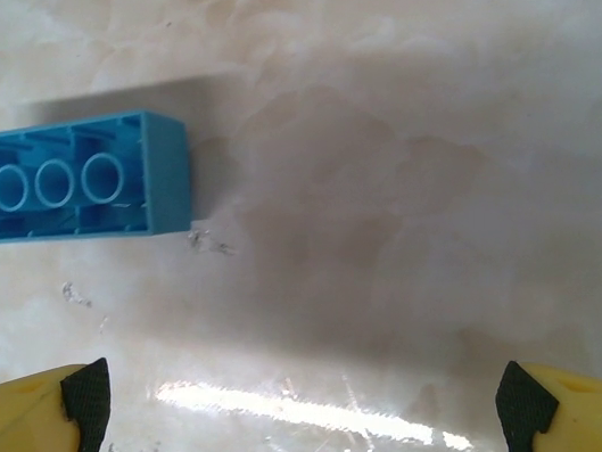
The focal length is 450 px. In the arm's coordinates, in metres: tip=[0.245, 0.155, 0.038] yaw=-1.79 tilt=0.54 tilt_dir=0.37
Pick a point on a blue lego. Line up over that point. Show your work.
Blue lego: pixel (106, 175)
Going straight down, the gripper lands at: (336, 346)
Offset right in the image ≈ -0.060 m
Offset up in the image ≈ 0.047 m
Image right, in the arm's axes = (cos(yaw), sin(yaw)) = (cos(-1.79), sin(-1.79)) = (-0.217, -0.976)
Image up, in the arm's axes = (-sin(yaw), cos(yaw)) = (0.976, -0.217)
Move = offset right · image right + offset up · image up = -0.060 · (-0.217, -0.976) + 0.047 · (0.976, -0.217) = (0.059, 0.048) m
Target = tip + move = (0.245, 0.155) + (0.059, 0.048) = (0.304, 0.203) m
Length of the move = √(0.059² + 0.048²) = 0.076 m
Lined up already (within 0.02 m)? 0.076 ≥ 0.02, so no
